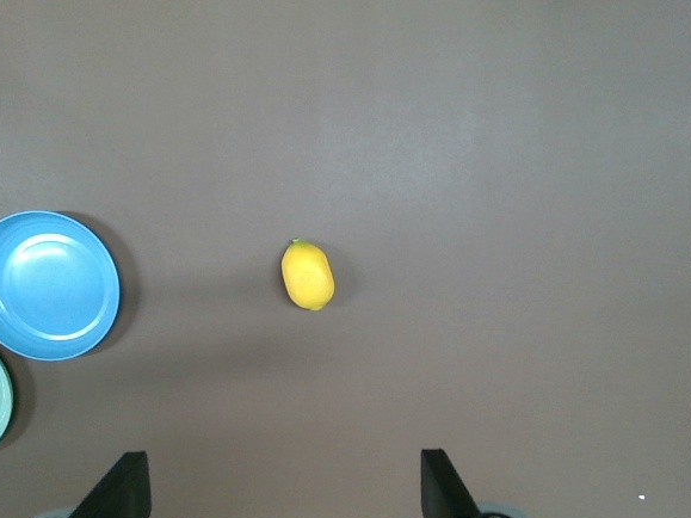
Which would be easier to squeeze onto a nearly full shelf, the lemon or the blue plate at (x=44, y=285)?
The lemon.
Standing equally far from each, which of the blue plate at (x=44, y=285) or the lemon would call for the longer focal length to fill the shot?
The lemon.
Suppose I mirror this picture across its horizontal axis. Would the blue plate at (x=44, y=285) then appear on the right or left?
Left.
